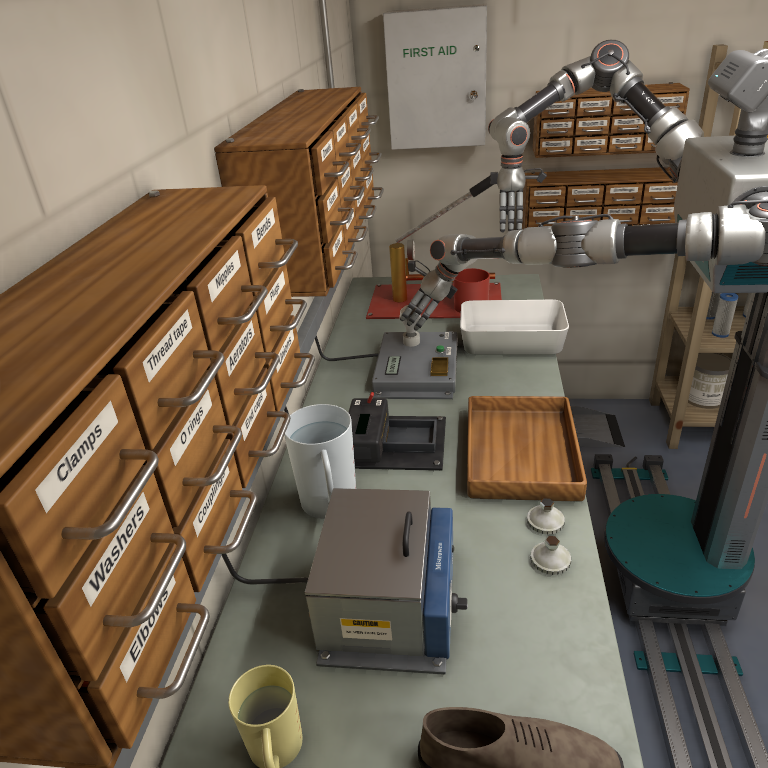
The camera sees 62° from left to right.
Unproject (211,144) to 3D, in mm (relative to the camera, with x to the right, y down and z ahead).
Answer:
(-302, -420, 1129)

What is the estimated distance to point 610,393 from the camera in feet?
10.28

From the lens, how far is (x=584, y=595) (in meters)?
1.13

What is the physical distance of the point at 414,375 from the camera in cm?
170.8

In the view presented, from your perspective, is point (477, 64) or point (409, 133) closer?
point (477, 64)

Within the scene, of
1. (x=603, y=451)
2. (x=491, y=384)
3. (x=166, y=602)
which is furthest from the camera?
(x=603, y=451)

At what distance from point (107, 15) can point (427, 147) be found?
1795 mm

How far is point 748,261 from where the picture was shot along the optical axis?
4.090 feet

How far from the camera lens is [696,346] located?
2.52m

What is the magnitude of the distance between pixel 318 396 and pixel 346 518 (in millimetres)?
651

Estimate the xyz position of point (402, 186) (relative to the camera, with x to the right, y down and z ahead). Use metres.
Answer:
(0.078, -0.831, 2.710)

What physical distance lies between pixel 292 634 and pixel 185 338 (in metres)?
0.68

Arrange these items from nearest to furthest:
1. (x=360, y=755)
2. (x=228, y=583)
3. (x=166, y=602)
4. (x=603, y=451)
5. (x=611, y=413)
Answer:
1. (x=166, y=602)
2. (x=360, y=755)
3. (x=228, y=583)
4. (x=603, y=451)
5. (x=611, y=413)

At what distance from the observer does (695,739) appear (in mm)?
1760

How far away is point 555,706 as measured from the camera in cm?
96.3

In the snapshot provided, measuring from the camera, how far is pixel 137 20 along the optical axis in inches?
34.61

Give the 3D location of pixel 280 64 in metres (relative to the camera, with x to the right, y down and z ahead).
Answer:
(-0.246, -0.760, 1.531)

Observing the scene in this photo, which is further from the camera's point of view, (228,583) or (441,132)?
(441,132)

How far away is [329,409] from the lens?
4.378 ft

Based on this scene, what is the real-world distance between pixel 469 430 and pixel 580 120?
148.0 centimetres

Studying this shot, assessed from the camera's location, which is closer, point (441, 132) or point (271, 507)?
point (271, 507)

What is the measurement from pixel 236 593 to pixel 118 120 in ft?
2.66

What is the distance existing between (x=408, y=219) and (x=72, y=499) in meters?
2.49
